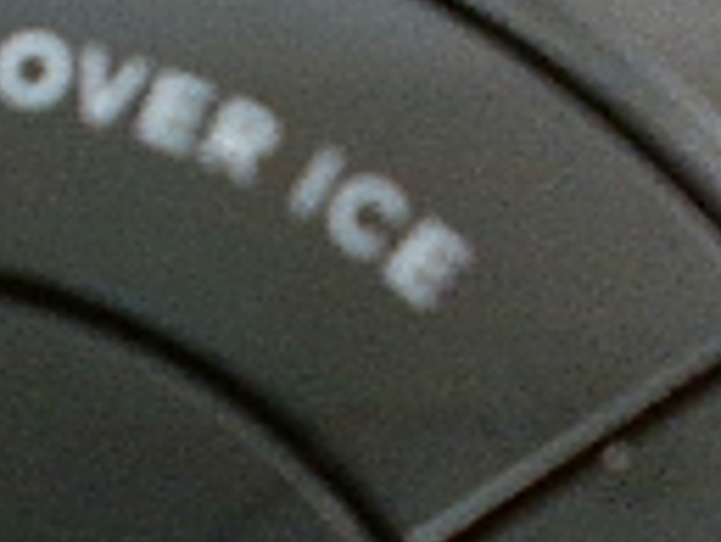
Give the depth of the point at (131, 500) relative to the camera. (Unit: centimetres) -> 5.0 cm
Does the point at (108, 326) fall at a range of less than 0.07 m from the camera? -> Yes
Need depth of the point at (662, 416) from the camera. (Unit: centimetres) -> 5.1 cm
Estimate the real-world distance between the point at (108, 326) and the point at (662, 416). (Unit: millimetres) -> 16 mm
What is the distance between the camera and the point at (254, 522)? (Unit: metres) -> 0.050 m
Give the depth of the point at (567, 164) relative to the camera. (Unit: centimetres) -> 5.2 cm
